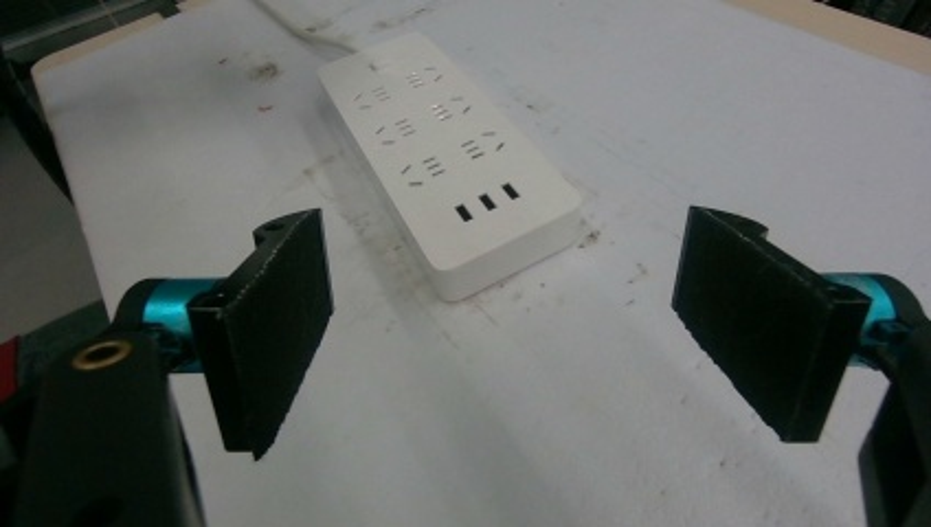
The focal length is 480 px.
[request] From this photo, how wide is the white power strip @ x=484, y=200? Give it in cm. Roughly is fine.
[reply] About 9 cm
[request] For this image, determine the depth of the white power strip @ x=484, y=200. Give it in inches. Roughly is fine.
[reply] About 10 in
